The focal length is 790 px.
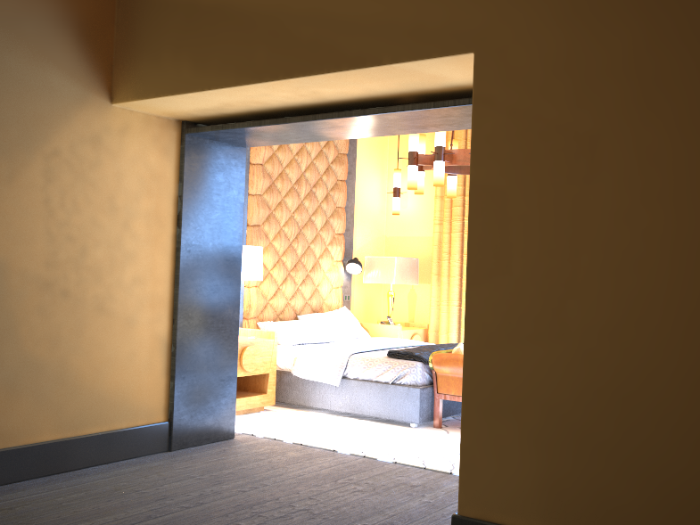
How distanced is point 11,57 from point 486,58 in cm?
263

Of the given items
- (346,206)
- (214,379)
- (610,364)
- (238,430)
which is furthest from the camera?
(346,206)

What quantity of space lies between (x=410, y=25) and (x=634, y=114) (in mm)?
1156

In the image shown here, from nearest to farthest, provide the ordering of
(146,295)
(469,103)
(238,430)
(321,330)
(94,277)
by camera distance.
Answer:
(469,103), (94,277), (146,295), (238,430), (321,330)

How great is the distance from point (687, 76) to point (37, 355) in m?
3.65

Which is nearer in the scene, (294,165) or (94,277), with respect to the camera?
(94,277)

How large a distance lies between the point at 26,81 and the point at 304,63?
1.62 m

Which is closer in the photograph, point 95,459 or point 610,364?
point 610,364

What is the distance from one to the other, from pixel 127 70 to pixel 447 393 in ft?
11.1

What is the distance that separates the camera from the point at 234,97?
4552 millimetres

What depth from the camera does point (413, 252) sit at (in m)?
9.23

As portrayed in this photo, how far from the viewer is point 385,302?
30.9 feet

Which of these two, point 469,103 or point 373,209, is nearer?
point 469,103

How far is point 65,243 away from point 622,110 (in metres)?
3.21

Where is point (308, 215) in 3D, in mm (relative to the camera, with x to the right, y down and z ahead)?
(-429, -487, 8169)

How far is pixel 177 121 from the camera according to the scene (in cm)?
532

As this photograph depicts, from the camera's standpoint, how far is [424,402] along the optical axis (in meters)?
6.30

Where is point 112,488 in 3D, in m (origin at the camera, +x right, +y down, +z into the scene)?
(-1.29, 1.23, 4.37)

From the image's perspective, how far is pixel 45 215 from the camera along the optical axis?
15.0 feet

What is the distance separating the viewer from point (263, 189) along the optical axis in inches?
300

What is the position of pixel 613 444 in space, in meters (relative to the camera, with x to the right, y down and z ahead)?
(1.02, 0.70, 3.00)

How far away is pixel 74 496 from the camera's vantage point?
422cm

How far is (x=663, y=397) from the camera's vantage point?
2.89 m
